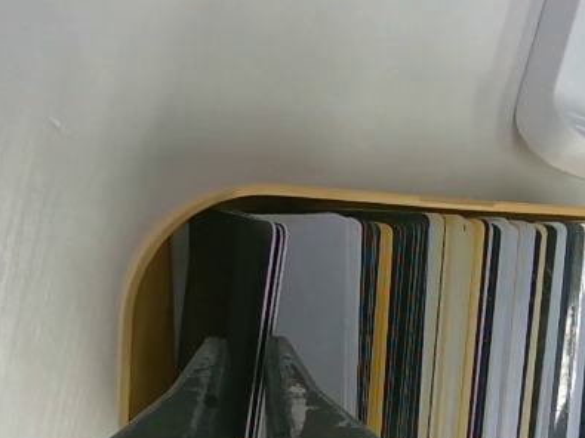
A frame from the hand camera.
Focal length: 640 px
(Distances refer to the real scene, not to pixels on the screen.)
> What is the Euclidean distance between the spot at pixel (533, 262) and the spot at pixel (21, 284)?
16 cm
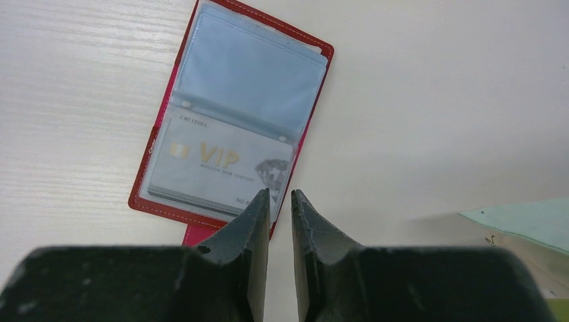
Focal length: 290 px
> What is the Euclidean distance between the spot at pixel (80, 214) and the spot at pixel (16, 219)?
4 cm
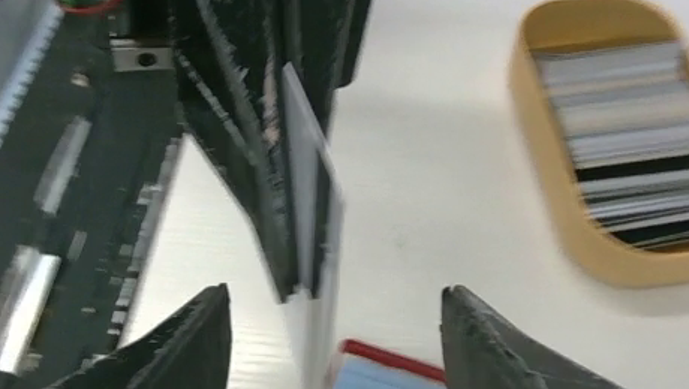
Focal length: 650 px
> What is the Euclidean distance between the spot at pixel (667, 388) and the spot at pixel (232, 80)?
28 cm
